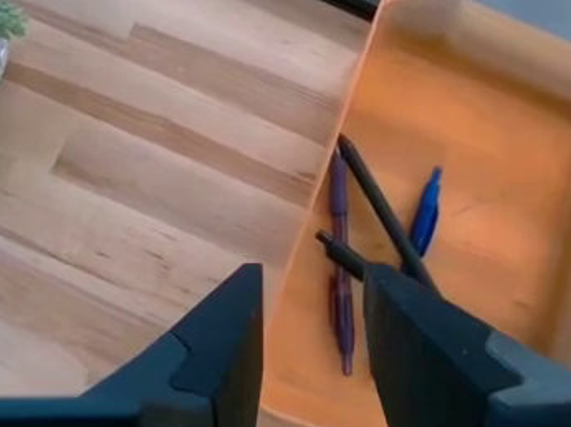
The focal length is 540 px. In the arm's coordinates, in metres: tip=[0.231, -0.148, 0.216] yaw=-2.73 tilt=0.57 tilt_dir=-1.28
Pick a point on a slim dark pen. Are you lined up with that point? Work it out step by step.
Slim dark pen: at (401, 240)
Spot straight below the gripper: (261, 298)
Gap right in the picture: about 0.086 m
Gap up in the picture: about 0.035 m
Picture right, in the arm's axes = (cos(yaw), sin(yaw)) = (cos(-2.73), sin(-2.73)) = (-0.916, -0.400)
Picture up, in the arm's axes = (-sin(yaw), cos(yaw)) = (0.400, -0.916)
Move = gap right * picture right + gap up * picture up = 0.086 * (-0.916, -0.400) + 0.035 * (0.400, -0.916) = (-0.065, -0.066) m
Target = tip + move = (0.231, -0.148) + (-0.065, -0.066) = (0.166, -0.214) m
Distance to move = sqrt((-0.065)^2 + (-0.066)^2) = 0.093 m
Lined up (within 0.02 m)? 0.093 >= 0.02, so no
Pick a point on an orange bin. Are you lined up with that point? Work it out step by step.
Orange bin: at (482, 98)
Spot straight below the gripper: (261, 298)
Gap right in the picture: about 0.155 m
Gap up in the picture: about 0.138 m
Picture right, in the arm's axes = (cos(yaw), sin(yaw)) = (cos(-2.73), sin(-2.73)) = (-0.916, -0.400)
Picture up, in the arm's axes = (-sin(yaw), cos(yaw)) = (0.400, -0.916)
Move = gap right * picture right + gap up * picture up = 0.155 * (-0.916, -0.400) + 0.138 * (0.400, -0.916) = (-0.087, -0.188) m
Target = tip + move = (0.231, -0.148) + (-0.087, -0.188) = (0.144, -0.336) m
Distance to move = sqrt((-0.087)^2 + (-0.188)^2) = 0.207 m
Lined up (within 0.02 m)? 0.207 >= 0.02, so no
